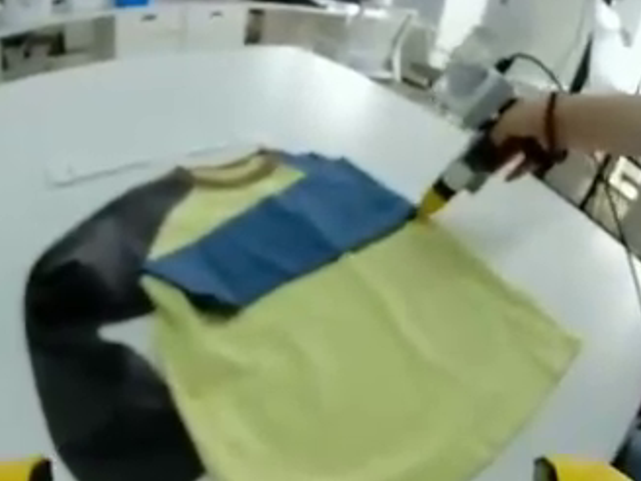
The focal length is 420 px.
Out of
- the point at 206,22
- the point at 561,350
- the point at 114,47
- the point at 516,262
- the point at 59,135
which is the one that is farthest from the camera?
the point at 206,22

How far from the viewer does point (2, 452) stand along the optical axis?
0.593ft

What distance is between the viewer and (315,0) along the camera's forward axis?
2.58 m

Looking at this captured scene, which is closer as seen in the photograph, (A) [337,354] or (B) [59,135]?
(A) [337,354]

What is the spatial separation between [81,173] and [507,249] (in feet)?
1.73

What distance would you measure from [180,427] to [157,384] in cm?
3.6

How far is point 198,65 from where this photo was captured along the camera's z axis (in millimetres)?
880

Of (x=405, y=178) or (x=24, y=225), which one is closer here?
(x=24, y=225)

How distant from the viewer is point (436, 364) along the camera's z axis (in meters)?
0.31

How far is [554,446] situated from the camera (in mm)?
262

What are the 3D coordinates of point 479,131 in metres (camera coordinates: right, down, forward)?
(0.163, -0.114, 0.397)

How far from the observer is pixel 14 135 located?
20.23 inches

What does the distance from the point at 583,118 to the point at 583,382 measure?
0.814 feet

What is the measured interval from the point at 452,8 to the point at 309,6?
2.09m

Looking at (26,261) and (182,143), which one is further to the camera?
(182,143)

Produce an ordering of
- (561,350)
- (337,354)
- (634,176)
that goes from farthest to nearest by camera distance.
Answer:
(634,176)
(561,350)
(337,354)

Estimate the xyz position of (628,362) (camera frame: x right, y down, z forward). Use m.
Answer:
(0.347, 0.121, 0.355)

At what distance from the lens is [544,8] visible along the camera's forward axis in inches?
146.39

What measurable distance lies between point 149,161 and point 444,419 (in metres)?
0.44

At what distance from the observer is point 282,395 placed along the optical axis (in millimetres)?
264

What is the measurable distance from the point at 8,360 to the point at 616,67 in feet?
16.51

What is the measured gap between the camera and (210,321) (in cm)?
30.2

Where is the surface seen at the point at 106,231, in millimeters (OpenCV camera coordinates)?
(-201, -13, 357)
